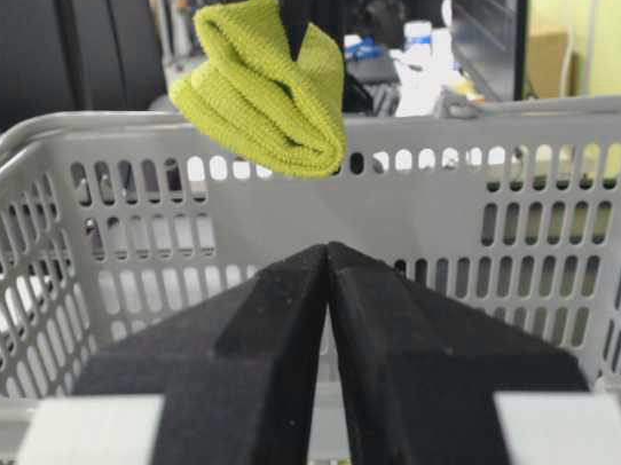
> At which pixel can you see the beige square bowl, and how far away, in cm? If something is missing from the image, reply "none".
none
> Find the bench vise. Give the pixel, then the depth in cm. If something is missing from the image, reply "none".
none
